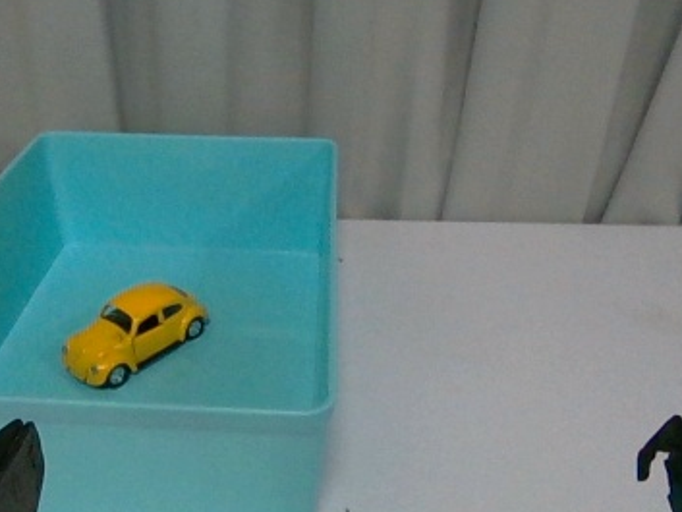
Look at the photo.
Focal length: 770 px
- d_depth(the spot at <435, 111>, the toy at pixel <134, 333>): 16.6 centimetres
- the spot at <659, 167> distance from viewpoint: 67.9 centimetres
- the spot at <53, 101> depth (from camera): 61.2 centimetres
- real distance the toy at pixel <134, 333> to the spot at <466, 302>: 27.2 centimetres
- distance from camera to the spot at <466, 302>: 62.3 centimetres
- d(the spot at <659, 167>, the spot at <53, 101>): 51.1 centimetres
